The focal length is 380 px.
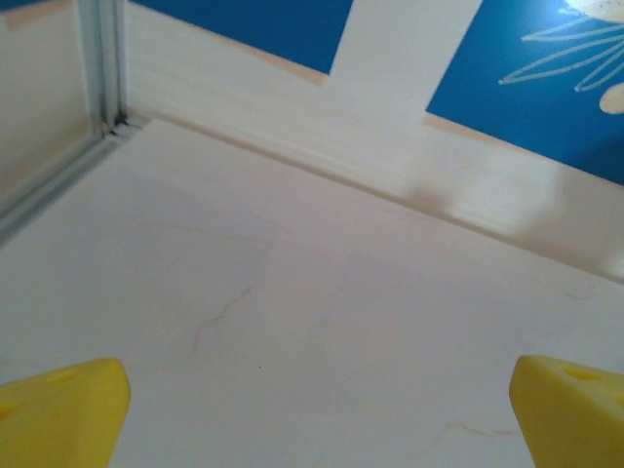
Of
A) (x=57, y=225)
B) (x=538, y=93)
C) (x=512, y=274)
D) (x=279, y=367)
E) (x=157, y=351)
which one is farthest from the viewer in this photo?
(x=512, y=274)

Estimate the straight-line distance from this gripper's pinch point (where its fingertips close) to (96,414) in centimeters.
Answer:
5.0

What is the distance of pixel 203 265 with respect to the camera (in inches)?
14.39

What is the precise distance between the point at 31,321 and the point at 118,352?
0.224 ft

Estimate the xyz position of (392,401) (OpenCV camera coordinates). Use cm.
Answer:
(6.7, 14.1, 32.1)

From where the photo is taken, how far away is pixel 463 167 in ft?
1.655

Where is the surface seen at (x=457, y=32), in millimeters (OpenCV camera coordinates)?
(156, -216, 408)

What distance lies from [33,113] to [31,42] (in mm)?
72

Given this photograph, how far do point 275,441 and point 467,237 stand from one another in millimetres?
377

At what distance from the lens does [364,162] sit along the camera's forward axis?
524 mm

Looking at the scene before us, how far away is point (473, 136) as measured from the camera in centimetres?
47.6

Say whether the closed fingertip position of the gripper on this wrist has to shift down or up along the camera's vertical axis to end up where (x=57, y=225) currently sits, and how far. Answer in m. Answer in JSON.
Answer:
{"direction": "up", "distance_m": 0.042}

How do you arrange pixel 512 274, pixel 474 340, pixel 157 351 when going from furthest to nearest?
pixel 512 274
pixel 474 340
pixel 157 351

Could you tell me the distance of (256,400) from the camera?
0.290 metres

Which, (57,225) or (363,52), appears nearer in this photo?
(57,225)

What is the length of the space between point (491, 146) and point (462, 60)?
116 millimetres

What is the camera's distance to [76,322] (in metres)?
0.292

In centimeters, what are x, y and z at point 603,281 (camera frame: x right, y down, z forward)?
(42.0, 6.9, 54.8)

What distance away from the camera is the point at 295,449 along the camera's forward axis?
27.3 centimetres

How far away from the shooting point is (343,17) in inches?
16.44

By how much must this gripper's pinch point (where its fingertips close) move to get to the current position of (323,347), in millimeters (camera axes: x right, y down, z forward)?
(8, 66, 246)

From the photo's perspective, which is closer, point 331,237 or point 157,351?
point 157,351

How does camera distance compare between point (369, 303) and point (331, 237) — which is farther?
point (331, 237)

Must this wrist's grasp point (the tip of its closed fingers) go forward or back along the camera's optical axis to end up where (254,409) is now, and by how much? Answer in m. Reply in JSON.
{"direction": "forward", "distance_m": 0.191}

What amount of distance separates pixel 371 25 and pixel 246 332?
1.141 ft

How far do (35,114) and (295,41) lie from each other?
0.298m

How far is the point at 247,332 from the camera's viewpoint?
32.8 centimetres
